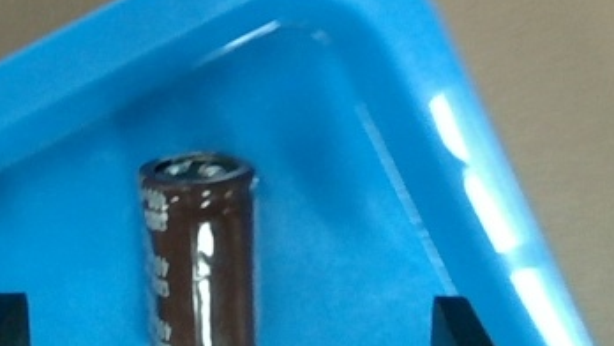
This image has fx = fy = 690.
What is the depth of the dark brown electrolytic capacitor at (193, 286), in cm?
16.7
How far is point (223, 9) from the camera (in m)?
0.151
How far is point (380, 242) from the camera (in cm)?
19.1
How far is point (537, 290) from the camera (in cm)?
16.0
